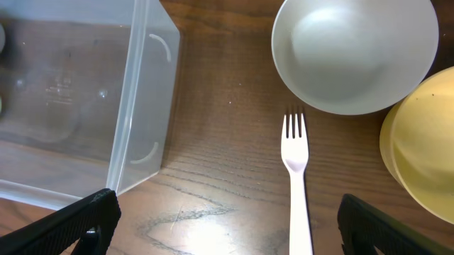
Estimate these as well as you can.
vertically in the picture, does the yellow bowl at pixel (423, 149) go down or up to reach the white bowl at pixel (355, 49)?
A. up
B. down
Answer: A.
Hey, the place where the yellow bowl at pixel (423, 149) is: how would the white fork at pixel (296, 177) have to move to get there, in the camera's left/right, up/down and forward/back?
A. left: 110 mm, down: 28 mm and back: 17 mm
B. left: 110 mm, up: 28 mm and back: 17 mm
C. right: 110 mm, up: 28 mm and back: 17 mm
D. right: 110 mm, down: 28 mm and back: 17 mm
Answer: C.
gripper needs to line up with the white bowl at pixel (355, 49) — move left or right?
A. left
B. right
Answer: B.
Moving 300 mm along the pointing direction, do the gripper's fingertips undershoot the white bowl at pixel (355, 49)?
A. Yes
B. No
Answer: B.
